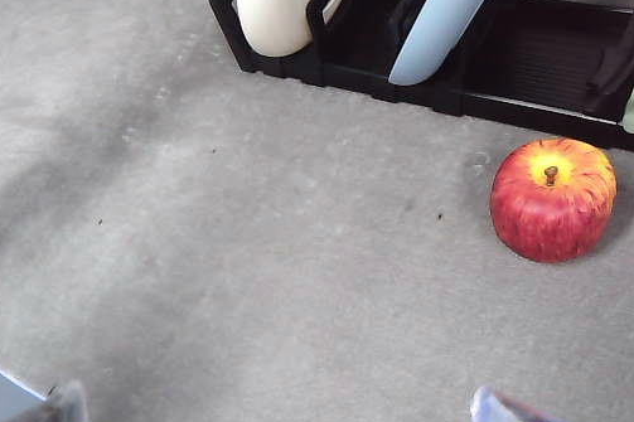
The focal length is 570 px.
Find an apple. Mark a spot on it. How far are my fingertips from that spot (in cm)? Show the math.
Where the fingertips would meet: at (283, 403), depth ≈ 13.4 cm
Apple: at (555, 188), depth ≈ 33.0 cm
Ahead = object depth - fingertip depth = 33.0 - 13.4 = 19.6 cm
Right of the fingertips ≈ 15.7 cm
Down from the fingertips ≈ -8.7 cm
Total distance = √(ahead² + right² + down²) = √(19.6² + 15.7² + (-8.7)²) = 26.6 cm
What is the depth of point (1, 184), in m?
0.586
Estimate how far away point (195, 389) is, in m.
0.414
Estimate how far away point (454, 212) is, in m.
0.414
